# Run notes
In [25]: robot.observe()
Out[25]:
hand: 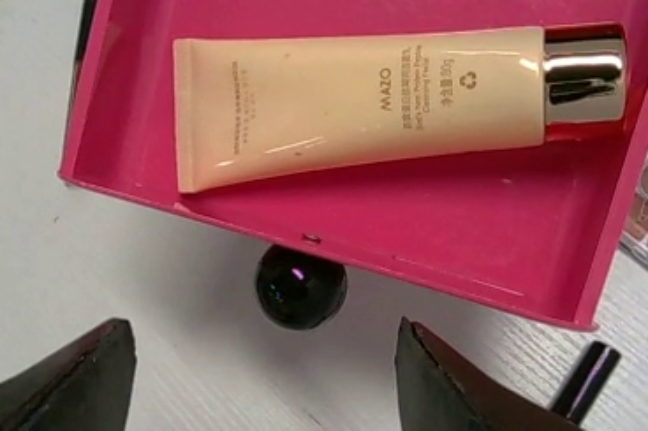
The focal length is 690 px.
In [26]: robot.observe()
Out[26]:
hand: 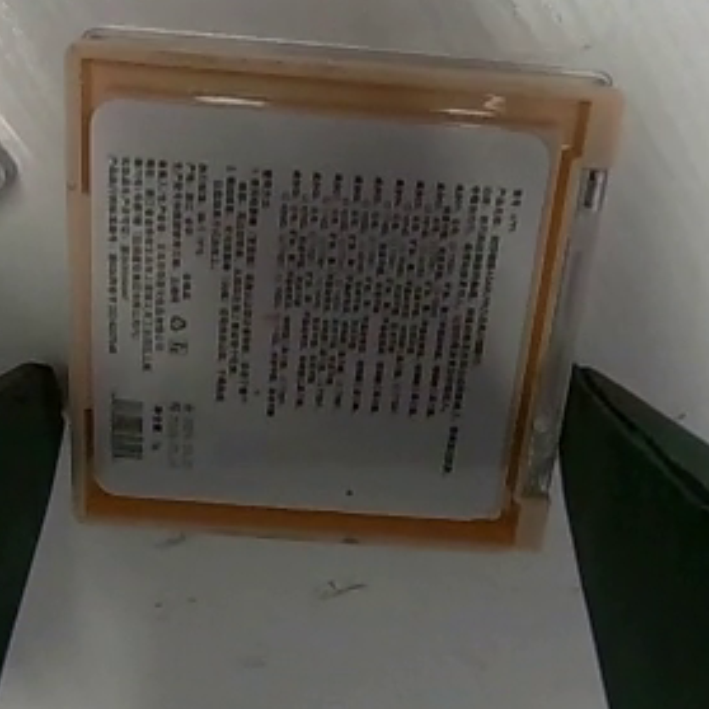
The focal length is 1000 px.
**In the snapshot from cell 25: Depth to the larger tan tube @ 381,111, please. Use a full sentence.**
By my estimate, the larger tan tube @ 381,111 is 20.6 cm from the camera.

